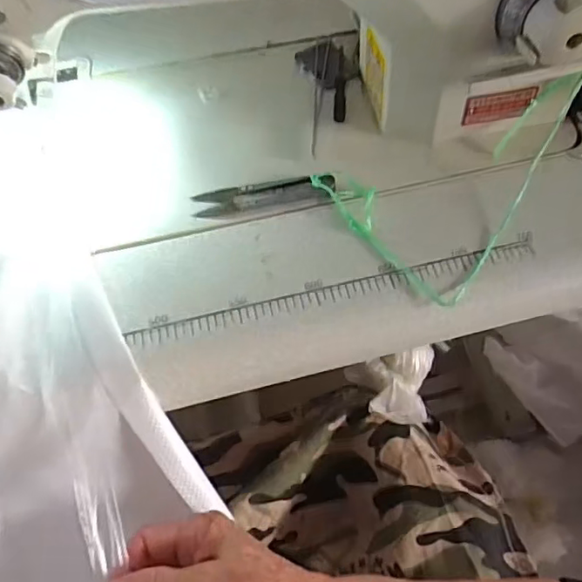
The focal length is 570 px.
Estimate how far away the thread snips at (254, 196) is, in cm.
40.0
